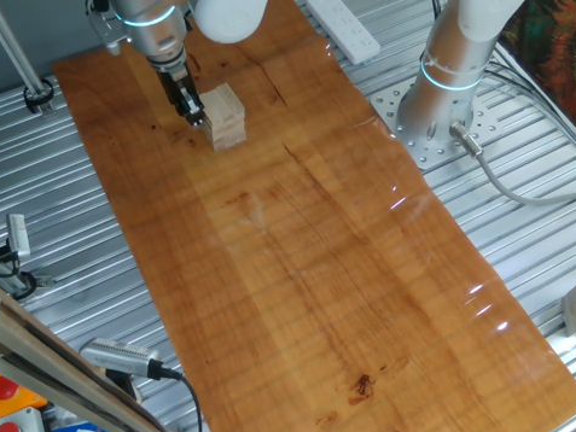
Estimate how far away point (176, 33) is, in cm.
91.2
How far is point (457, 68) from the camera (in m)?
1.028
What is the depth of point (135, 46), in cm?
92.3
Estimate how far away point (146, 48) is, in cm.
91.3
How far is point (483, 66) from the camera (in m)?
1.041
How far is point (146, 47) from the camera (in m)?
0.910
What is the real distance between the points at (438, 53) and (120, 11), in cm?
55.7
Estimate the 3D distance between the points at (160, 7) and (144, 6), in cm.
2.6
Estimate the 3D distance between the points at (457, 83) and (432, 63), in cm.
6.1
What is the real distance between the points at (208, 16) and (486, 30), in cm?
47.7
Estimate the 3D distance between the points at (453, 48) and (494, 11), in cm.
10.6
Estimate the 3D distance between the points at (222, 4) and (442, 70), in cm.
47.3
